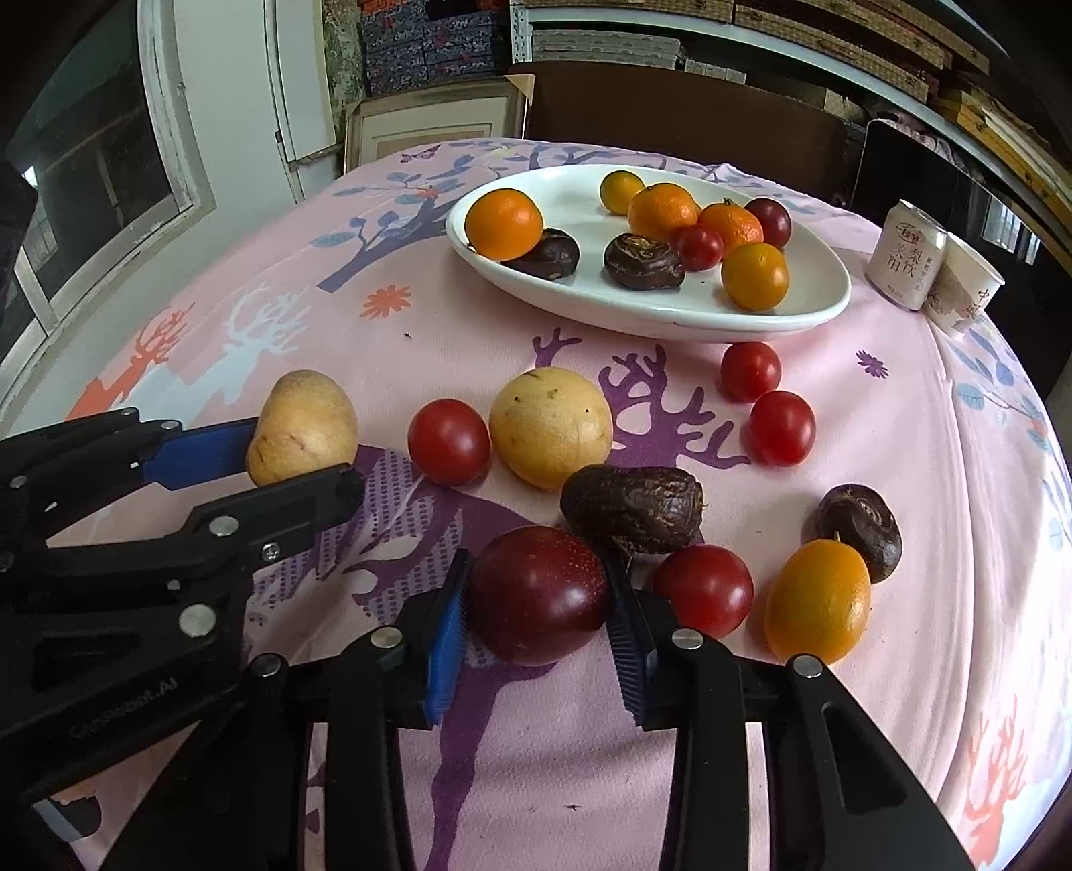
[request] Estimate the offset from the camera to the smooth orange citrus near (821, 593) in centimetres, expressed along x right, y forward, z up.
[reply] (8.0, 9.3, -3.9)
